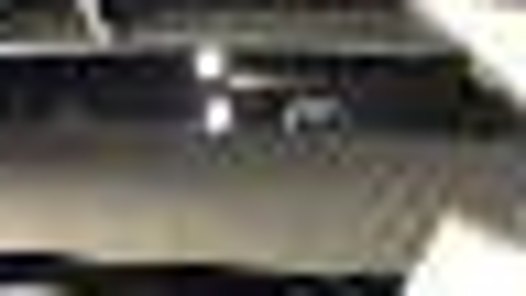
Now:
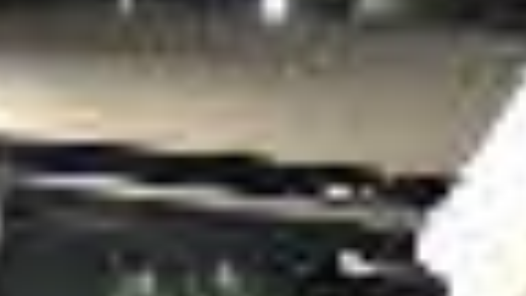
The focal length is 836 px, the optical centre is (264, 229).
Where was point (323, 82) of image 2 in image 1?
[274, 187]
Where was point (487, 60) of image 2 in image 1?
[439, 164]
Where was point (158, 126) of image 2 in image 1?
[107, 235]
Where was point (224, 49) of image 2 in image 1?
[172, 158]
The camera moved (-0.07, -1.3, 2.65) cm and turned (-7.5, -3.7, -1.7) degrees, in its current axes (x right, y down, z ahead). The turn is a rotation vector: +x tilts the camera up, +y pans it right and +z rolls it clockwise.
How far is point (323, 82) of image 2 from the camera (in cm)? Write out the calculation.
Match in image 1: (274, 187)
Lens distortion: small
With the camera's turn undone = (274, 187) rotated by (7.5, 3.7, 1.7) degrees = (332, 77)
Shift in x = 332 - 323 = 9 px, too small to triangulate
Depth by eye ≈ 267.2 cm
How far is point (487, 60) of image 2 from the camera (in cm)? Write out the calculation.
Match in image 1: (439, 164)
Lens distortion: too large to triangulate
Depth by eye ≈ 254.7 cm
